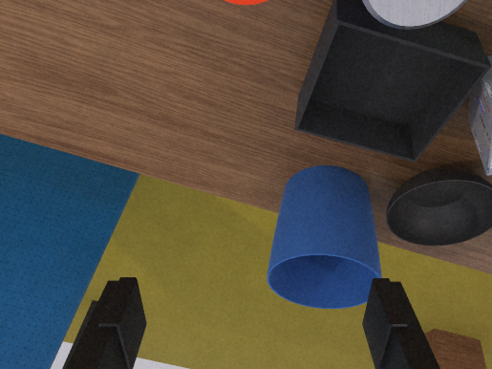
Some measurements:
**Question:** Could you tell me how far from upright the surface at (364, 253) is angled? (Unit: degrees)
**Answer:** 1°

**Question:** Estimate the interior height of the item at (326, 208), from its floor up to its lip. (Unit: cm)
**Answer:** 14.2 cm

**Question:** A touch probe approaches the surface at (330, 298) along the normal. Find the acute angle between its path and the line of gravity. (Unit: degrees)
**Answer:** 89°

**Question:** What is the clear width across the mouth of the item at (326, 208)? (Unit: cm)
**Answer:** 13.4 cm

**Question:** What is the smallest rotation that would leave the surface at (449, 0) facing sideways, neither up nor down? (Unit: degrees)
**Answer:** 90°

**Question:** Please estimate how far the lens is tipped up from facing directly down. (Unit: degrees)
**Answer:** 49°

